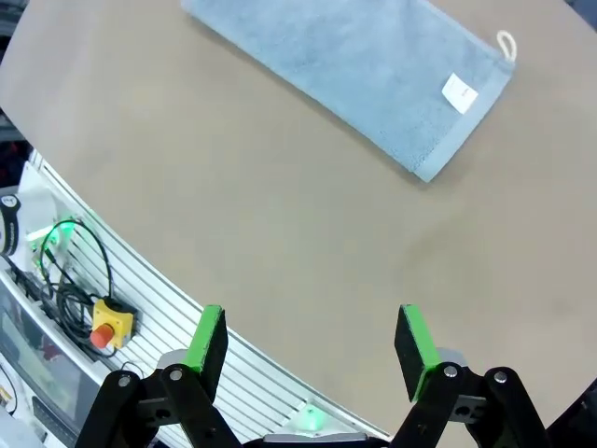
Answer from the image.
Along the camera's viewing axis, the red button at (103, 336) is 53cm out.
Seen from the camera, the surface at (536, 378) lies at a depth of 34cm.
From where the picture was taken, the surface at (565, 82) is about 27cm away.
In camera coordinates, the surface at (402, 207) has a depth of 34cm.
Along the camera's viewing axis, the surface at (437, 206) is 34cm out.
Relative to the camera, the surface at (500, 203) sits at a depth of 32cm.
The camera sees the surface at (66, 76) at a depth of 40cm.
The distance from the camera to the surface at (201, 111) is 37cm.
